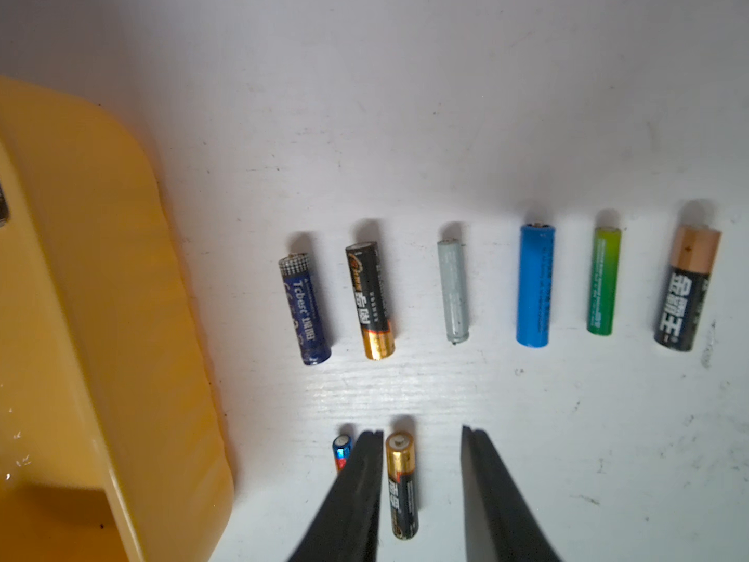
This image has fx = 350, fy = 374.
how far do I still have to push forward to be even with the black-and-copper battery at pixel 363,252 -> About 6.9 cm.
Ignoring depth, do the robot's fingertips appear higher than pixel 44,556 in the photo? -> Yes.
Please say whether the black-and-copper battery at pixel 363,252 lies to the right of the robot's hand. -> No.
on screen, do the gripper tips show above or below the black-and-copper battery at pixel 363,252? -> Below.
